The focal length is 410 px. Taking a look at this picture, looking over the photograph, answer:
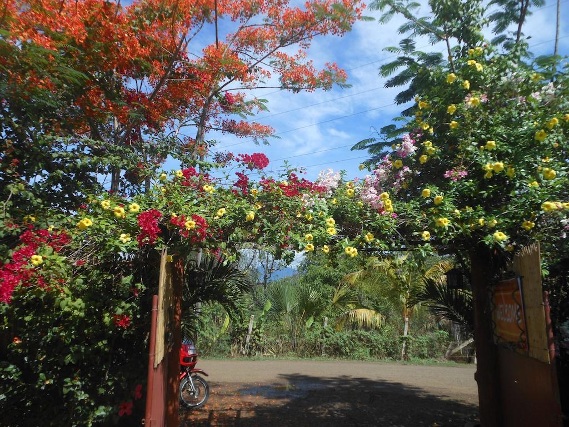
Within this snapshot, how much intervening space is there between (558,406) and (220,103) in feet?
24.7

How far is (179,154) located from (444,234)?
420 centimetres

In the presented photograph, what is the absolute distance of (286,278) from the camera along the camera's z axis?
44.3 feet

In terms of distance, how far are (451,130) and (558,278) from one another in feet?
6.22

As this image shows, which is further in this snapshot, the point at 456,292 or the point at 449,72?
the point at 456,292

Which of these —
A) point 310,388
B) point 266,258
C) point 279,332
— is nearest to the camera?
point 310,388

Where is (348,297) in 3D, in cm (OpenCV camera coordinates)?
(196, 259, 1273)

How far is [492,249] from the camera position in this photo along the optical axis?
4.16 metres

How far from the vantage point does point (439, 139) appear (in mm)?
4297

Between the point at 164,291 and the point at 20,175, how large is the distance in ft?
9.11

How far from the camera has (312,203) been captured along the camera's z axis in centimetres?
399

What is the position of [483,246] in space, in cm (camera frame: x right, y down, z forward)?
(200, 33, 416)

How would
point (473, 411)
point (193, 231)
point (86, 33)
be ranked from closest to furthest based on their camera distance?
point (193, 231), point (86, 33), point (473, 411)

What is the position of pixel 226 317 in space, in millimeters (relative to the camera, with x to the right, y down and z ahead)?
(-1630, 2909, 11609)

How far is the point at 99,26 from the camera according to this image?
5520 mm

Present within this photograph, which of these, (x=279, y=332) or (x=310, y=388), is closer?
(x=310, y=388)

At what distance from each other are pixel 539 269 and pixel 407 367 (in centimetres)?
926

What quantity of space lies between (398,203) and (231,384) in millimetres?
6117

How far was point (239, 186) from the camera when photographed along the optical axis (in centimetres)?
406

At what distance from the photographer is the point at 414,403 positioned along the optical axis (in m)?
7.10

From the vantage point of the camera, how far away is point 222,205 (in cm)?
373

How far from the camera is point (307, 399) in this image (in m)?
7.34

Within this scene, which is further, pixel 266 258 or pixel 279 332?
pixel 266 258
